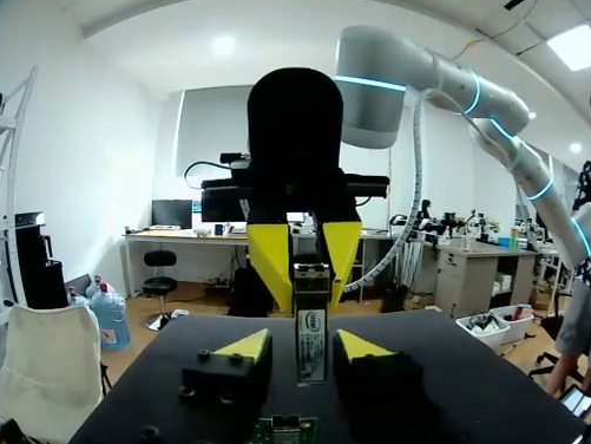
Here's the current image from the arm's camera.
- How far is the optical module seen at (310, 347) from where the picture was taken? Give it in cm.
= 9.3
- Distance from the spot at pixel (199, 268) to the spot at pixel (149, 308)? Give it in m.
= 0.883
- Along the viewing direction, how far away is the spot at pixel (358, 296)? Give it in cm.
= 260.8
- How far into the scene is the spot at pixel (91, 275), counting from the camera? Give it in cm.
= 170.1
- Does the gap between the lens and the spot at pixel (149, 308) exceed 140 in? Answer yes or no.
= no
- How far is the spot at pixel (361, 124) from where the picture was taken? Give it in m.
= 0.291
